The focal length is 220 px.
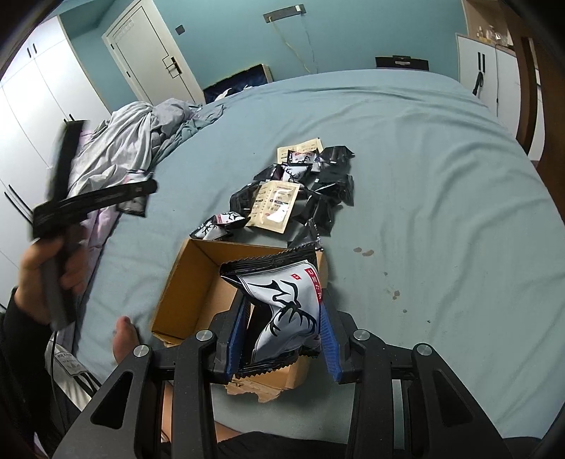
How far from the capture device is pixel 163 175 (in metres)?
0.597

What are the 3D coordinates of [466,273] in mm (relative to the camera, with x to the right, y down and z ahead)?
(231, 43, 198)

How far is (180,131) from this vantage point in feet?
2.343

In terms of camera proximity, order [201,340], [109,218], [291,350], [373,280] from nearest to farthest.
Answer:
[201,340]
[291,350]
[373,280]
[109,218]

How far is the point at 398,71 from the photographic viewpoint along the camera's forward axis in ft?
2.034

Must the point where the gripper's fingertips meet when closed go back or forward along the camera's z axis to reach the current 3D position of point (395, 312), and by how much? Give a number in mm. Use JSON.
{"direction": "forward", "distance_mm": 85}

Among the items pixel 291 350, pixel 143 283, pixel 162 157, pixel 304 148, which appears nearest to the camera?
pixel 291 350

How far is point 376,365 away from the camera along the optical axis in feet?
0.192

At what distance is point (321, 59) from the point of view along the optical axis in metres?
1.288

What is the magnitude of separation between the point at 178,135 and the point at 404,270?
2.804ft

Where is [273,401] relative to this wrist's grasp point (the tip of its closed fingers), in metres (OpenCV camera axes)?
(-0.011, 0.150, 0.070)

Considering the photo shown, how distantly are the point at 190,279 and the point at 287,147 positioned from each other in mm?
333

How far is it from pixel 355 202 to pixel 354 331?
26.5cm

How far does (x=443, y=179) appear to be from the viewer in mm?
279

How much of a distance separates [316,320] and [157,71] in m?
2.763

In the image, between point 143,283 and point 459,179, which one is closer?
point 459,179

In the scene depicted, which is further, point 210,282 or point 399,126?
point 399,126

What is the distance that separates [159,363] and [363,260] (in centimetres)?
25.1

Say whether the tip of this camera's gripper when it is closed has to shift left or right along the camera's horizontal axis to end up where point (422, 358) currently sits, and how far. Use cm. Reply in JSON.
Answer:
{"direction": "right", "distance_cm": 5.0}

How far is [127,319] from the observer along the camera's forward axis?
275 millimetres

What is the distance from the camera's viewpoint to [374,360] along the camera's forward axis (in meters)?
0.061

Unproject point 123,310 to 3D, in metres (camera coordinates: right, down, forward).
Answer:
(-0.315, 0.143, 0.333)

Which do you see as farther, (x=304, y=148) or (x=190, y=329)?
(x=304, y=148)

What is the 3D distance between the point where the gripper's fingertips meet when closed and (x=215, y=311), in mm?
191

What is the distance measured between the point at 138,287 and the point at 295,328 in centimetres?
39.0

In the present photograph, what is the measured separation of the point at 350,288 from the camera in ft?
0.817

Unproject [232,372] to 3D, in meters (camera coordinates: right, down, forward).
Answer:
(-0.017, 0.047, 0.065)
